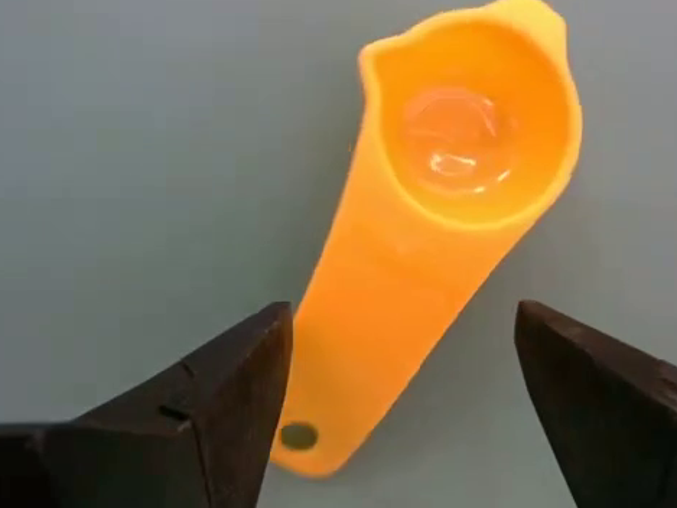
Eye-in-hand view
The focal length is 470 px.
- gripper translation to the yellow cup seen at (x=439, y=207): 5 mm to the right, 29 mm up, 0 mm forward
